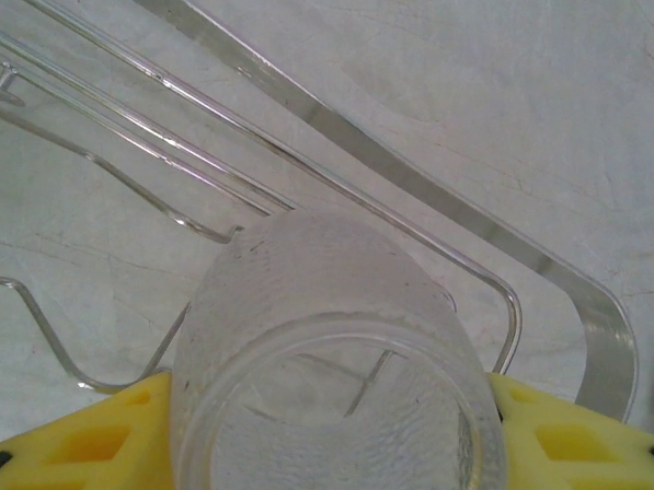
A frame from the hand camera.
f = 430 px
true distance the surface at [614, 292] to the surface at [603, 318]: 1.6cm
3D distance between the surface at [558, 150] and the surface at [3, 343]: 27.2cm
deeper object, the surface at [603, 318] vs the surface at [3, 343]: the surface at [603, 318]
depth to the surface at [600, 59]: 23.1cm
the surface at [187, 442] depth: 6.9cm
